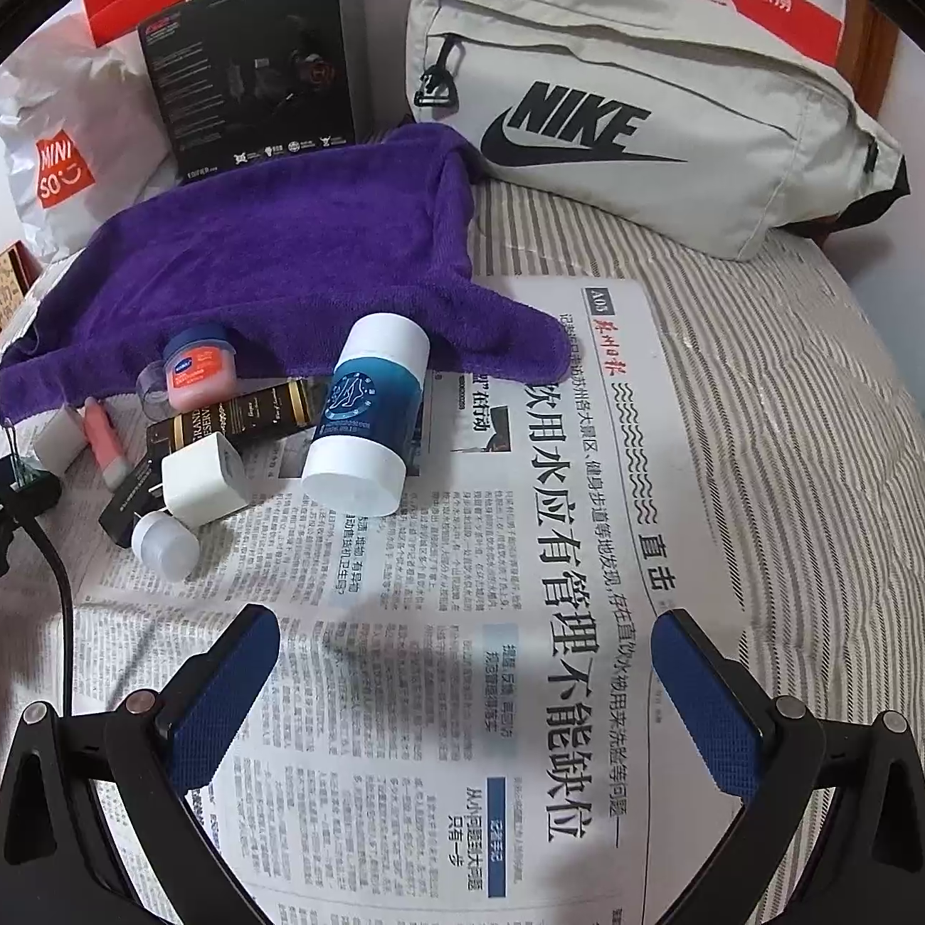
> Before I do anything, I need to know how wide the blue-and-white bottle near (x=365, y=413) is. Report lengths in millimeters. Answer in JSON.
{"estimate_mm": 33}
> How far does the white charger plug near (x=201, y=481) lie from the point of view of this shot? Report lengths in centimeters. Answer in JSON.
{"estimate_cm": 14.3}
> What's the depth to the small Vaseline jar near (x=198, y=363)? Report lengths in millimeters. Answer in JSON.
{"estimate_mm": 160}
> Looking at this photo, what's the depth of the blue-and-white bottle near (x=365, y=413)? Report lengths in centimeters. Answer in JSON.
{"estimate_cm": 14.4}
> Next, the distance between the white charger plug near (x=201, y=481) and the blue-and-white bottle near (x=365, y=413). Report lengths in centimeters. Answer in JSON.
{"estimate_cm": 6.9}
